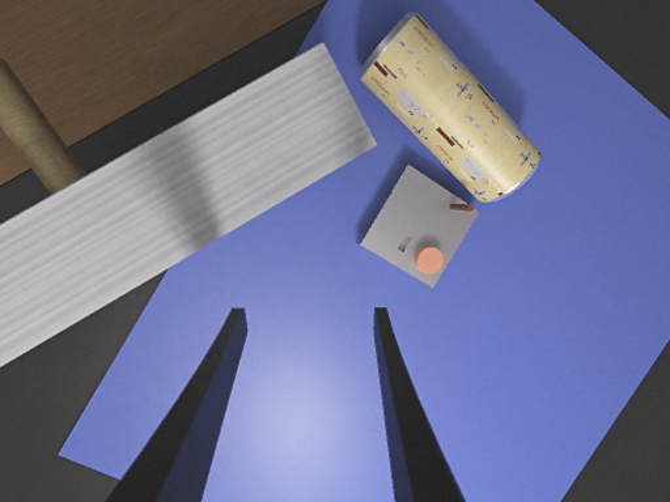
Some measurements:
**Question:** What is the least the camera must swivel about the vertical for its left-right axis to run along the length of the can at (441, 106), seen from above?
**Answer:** About 42°.

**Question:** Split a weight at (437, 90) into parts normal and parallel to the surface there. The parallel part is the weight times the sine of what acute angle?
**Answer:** About 17°.

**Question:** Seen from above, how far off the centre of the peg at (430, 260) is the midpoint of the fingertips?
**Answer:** About 10.1 cm.

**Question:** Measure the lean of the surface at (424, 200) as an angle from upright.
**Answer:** About 90°.

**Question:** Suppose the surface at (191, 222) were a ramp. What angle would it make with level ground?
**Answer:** About 0°.

